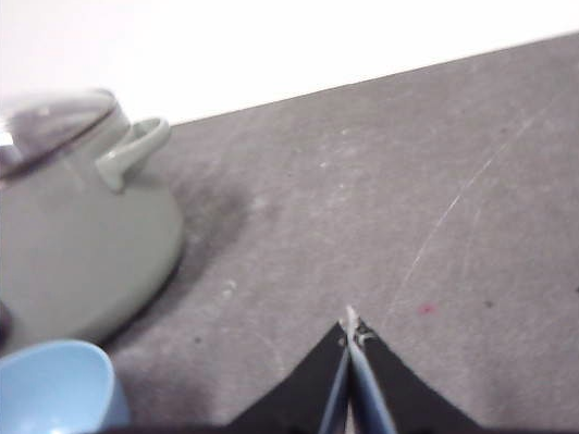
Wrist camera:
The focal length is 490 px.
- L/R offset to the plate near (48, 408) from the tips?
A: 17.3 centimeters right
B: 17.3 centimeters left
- B
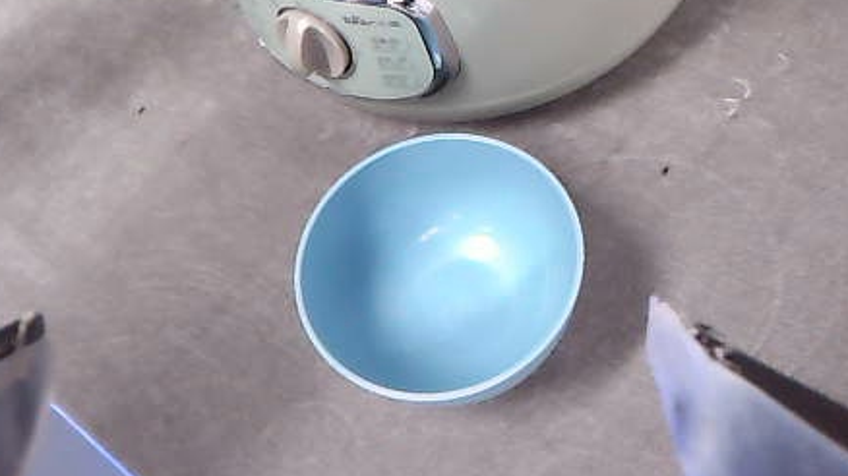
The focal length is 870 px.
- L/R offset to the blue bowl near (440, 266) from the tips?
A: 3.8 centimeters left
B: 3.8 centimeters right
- B
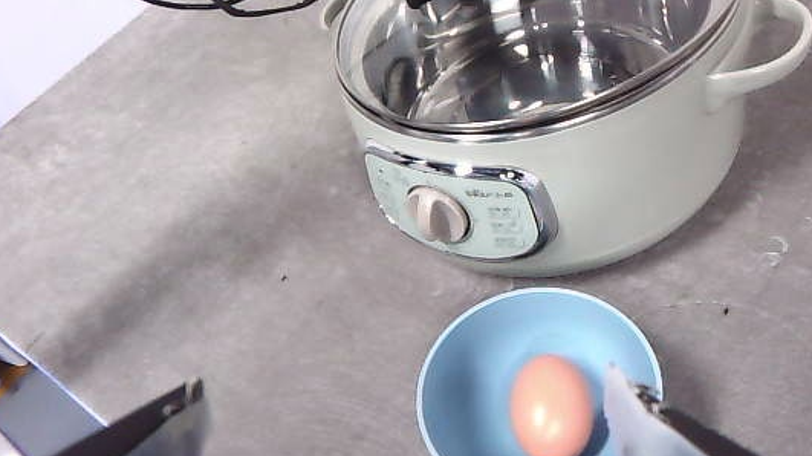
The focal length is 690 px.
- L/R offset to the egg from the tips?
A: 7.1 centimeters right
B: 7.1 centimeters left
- A
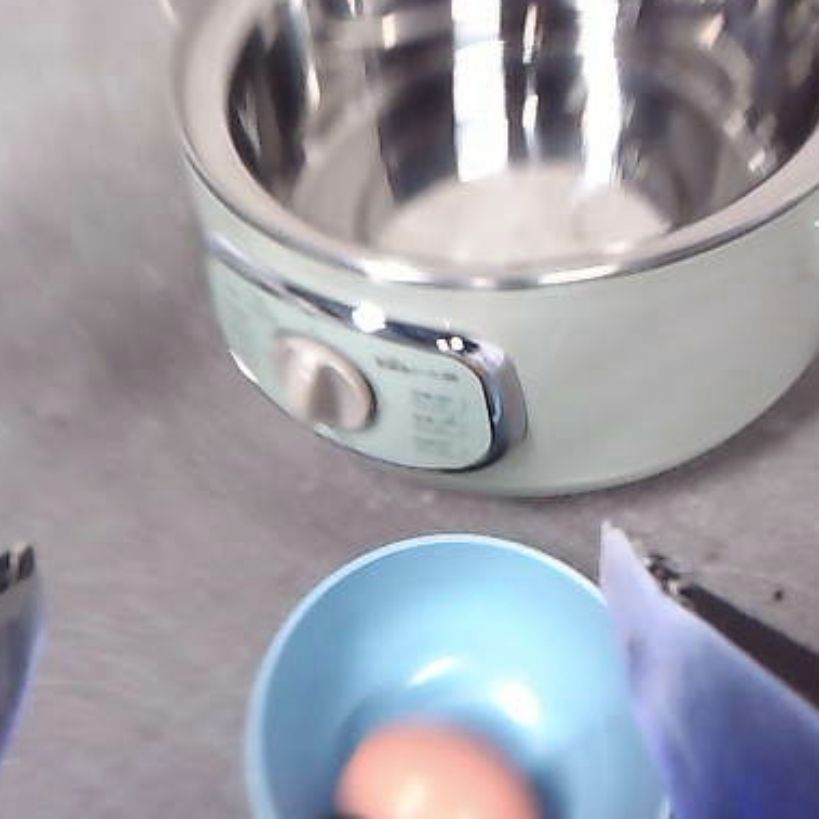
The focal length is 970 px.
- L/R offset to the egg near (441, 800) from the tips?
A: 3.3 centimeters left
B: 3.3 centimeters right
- B
